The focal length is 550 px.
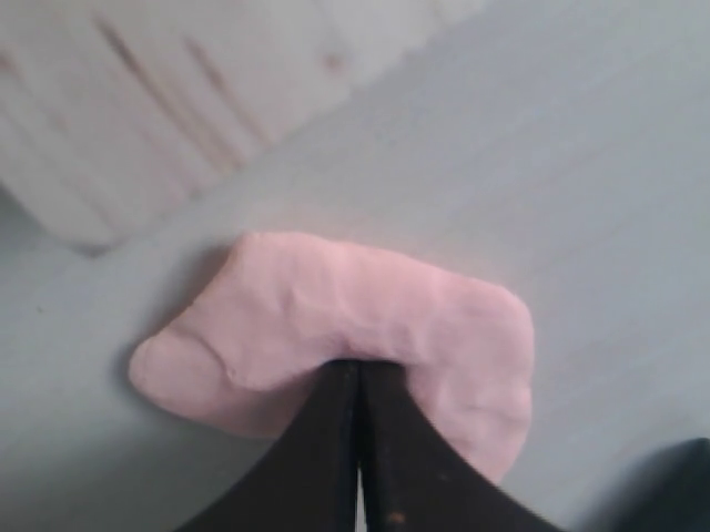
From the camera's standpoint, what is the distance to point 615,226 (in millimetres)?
106

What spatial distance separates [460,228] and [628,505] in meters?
0.091

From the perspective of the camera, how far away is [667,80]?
0.315ft

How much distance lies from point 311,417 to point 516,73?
6.7cm

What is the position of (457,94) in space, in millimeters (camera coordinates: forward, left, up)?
(93, -18, 26)

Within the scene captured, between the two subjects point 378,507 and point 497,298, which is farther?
point 497,298

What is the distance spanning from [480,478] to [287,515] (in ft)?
0.088

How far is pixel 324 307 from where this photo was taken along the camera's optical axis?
0.097 meters

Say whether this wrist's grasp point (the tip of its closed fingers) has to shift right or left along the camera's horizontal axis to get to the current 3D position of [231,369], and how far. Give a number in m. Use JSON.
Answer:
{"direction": "left", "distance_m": 0.024}

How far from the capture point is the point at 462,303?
3.99 inches

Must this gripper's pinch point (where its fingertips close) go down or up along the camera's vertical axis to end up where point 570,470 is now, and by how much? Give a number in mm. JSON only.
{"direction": "down", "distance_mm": 20}

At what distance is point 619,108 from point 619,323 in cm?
4.5

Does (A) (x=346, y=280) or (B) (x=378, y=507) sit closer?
(B) (x=378, y=507)

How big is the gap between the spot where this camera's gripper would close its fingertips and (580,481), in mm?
60

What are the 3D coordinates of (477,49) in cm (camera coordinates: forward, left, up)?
(9.1, -2.1, 3.2)

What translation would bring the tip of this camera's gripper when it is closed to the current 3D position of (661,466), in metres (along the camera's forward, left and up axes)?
(0.014, -0.073, -0.020)

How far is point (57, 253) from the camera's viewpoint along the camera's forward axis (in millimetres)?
98

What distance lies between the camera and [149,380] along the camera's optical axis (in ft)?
0.345

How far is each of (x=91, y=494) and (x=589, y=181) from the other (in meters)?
0.122

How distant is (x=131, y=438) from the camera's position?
0.115m

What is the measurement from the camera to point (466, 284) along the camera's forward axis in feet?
0.331

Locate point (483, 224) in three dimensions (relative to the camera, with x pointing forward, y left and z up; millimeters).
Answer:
(103, -25, 4)

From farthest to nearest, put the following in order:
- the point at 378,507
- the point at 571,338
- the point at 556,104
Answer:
1. the point at 571,338
2. the point at 556,104
3. the point at 378,507

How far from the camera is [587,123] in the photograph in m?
0.098

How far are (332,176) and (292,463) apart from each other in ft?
0.156

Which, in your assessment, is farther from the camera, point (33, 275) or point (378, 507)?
point (33, 275)

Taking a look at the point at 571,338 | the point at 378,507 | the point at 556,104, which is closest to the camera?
the point at 378,507
